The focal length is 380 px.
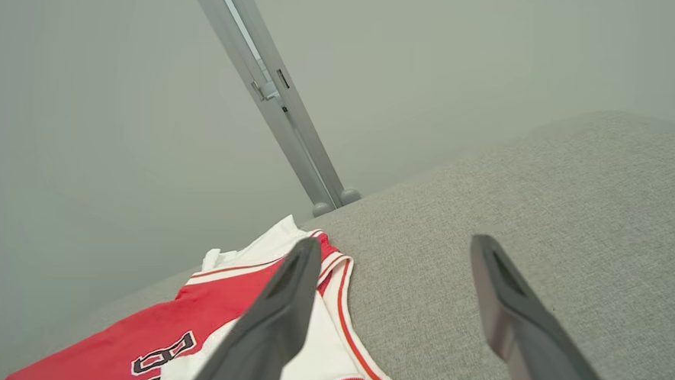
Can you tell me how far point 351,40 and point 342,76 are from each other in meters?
0.06

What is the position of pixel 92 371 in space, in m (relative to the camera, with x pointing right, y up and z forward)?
(-0.225, -0.167, 0.354)

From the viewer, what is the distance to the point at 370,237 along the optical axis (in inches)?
14.39

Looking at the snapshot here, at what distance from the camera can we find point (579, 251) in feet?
0.80

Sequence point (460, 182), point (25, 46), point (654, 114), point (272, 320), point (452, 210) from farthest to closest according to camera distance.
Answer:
point (654, 114) → point (25, 46) → point (460, 182) → point (452, 210) → point (272, 320)

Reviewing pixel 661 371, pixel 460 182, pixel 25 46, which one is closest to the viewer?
pixel 661 371

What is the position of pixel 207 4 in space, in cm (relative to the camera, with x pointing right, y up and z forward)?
(-20.4, 29.4, 64.0)

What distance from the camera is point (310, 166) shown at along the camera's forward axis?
0.76 m

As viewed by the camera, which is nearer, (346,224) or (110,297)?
(346,224)

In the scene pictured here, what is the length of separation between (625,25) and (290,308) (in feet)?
2.89

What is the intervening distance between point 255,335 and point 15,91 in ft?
2.68

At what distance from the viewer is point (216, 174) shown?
0.76 m

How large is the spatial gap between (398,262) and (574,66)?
64.4 cm

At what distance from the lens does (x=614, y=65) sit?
0.70m

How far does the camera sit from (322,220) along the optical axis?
460 millimetres

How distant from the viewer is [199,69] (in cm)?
67.8

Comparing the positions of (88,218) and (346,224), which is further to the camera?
(88,218)

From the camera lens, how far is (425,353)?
8.92 inches

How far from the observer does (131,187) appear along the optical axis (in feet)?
2.48

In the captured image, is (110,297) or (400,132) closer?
(400,132)

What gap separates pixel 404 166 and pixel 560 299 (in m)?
0.57

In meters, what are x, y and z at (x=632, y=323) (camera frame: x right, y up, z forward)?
(0.166, -0.075, 0.187)

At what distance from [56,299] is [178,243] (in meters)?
0.31
